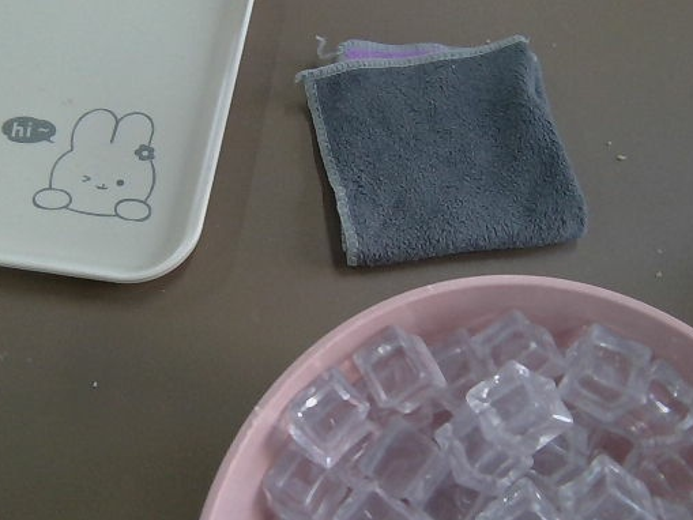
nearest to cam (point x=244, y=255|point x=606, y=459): point x=606, y=459
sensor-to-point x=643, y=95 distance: 36.6 cm
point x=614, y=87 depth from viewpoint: 36.6 cm
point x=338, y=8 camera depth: 37.5 cm
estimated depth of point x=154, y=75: 34.7 cm
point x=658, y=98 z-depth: 36.6 cm
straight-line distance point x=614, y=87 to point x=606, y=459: 23.3 cm
